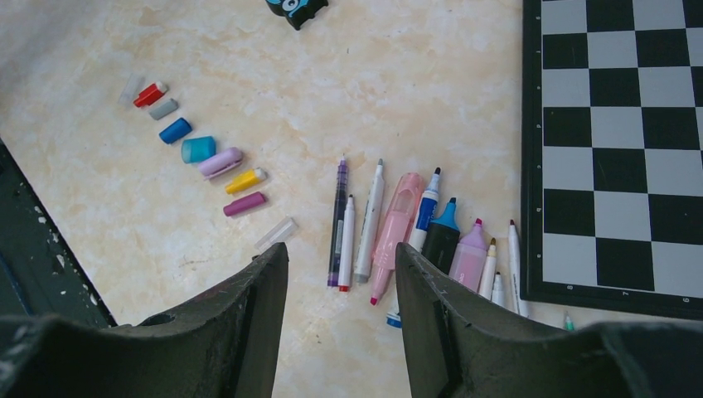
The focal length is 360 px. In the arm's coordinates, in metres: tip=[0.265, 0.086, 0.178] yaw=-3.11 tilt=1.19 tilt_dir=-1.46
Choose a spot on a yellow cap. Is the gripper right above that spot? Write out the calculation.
Yellow cap: at (254, 176)
Spot straight below the gripper: (382, 283)
Error right in the image ≈ -0.120 m
Error up in the image ≈ 0.104 m
Image right, in the arm's axes = (cos(yaw), sin(yaw)) = (cos(-3.11), sin(-3.11)) = (-1.000, -0.032)
Image up, in the arm's axes = (-sin(yaw), cos(yaw)) = (0.032, -1.000)
Move = error right × image right + error up × image up = -0.120 × (-1.000, -0.032) + 0.104 × (0.032, -1.000) = (0.123, -0.100) m
Goal = tip + move = (0.265, 0.086) + (0.123, -0.100) = (0.388, -0.014) m
Length of the move = √(0.123² + (-0.100)²) = 0.159 m
Lined up (within 0.02 m)? 0.159 ≥ 0.02, so no
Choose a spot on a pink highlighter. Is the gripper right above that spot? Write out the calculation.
Pink highlighter: at (396, 228)
Spot straight below the gripper: (382, 283)
Error right in the image ≈ 0.014 m
Error up in the image ≈ 0.046 m
Image right, in the arm's axes = (cos(yaw), sin(yaw)) = (cos(-3.11), sin(-3.11)) = (-1.000, -0.032)
Image up, in the arm's axes = (-sin(yaw), cos(yaw)) = (0.032, -1.000)
Move = error right × image right + error up × image up = 0.014 × (-1.000, -0.032) + 0.046 × (0.032, -1.000) = (-0.013, -0.046) m
Goal = tip + move = (0.265, 0.086) + (-0.013, -0.046) = (0.252, 0.040) m
Length of the move = √((-0.013)² + (-0.046)²) = 0.048 m
Lined up (within 0.02 m)? 0.048 ≥ 0.02, so no
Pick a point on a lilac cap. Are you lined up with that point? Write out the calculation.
Lilac cap: at (225, 161)
Spot straight below the gripper: (382, 283)
Error right in the image ≈ -0.149 m
Error up in the image ≈ 0.120 m
Image right, in the arm's axes = (cos(yaw), sin(yaw)) = (cos(-3.11), sin(-3.11)) = (-1.000, -0.032)
Image up, in the arm's axes = (-sin(yaw), cos(yaw)) = (0.032, -1.000)
Move = error right × image right + error up × image up = -0.149 × (-1.000, -0.032) + 0.120 × (0.032, -1.000) = (0.153, -0.115) m
Goal = tip + move = (0.265, 0.086) + (0.153, -0.115) = (0.418, -0.029) m
Length of the move = √(0.153² + (-0.115)²) = 0.191 m
Lined up (within 0.02 m)? 0.191 ≥ 0.02, so no
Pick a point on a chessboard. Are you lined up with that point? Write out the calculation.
Chessboard: at (611, 219)
Spot straight below the gripper: (382, 283)
Error right in the image ≈ 0.174 m
Error up in the image ≈ 0.042 m
Image right, in the arm's axes = (cos(yaw), sin(yaw)) = (cos(-3.11), sin(-3.11)) = (-1.000, -0.032)
Image up, in the arm's axes = (-sin(yaw), cos(yaw)) = (0.032, -1.000)
Move = error right × image right + error up × image up = 0.174 × (-1.000, -0.032) + 0.042 × (0.032, -1.000) = (-0.173, -0.048) m
Goal = tip + move = (0.265, 0.086) + (-0.173, -0.048) = (0.092, 0.038) m
Length of the move = √((-0.173)² + (-0.048)²) = 0.180 m
Lined up (within 0.02 m)? 0.180 ≥ 0.02, so no
